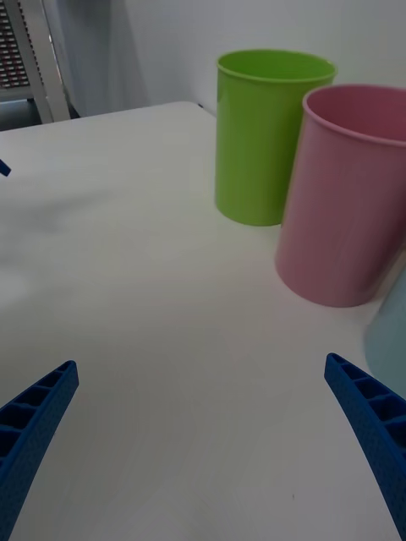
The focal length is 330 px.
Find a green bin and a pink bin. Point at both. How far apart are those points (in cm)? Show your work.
Green bin: at (266, 139), depth ~ 44.5 cm
Pink bin: at (352, 199), depth ~ 32.0 cm
Offset in the image plane ~ 12.2 cm
Depth offset = 44.5 - 32.0 = 12.5 cm
Total distance = sqrt(offset in the image plane**2 + depth offset**2) = sqrt(12.2**2 + 12.5**2) = 17.5 cm
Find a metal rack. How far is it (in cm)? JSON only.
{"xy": [21, 50], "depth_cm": 207.7}
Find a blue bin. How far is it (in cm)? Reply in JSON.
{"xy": [392, 329], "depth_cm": 32.7}
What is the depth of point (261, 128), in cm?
43.6
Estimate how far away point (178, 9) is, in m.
0.904
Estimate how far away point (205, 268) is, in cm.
48.1
